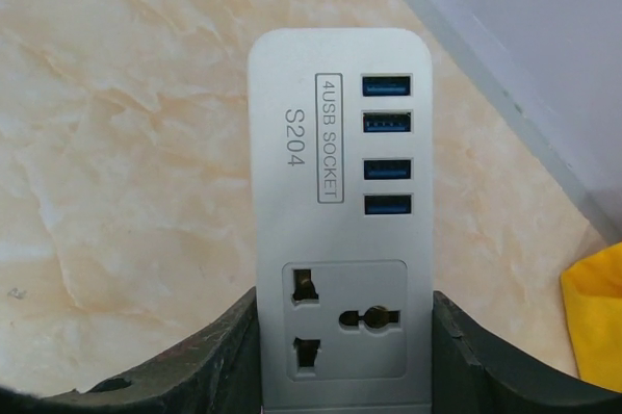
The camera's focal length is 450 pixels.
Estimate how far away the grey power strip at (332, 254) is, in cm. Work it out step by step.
Physical size ≈ 4.7 cm
Opposite edges: (256, 254), (431, 254)
Apparent size = 431 − 256 = 175 px
Depth = focal length × physical size / apparent size = 450 × 4.7 / 175 = 12.1 cm
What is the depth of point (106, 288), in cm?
20.4
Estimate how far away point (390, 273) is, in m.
0.12
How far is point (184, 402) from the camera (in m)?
0.06
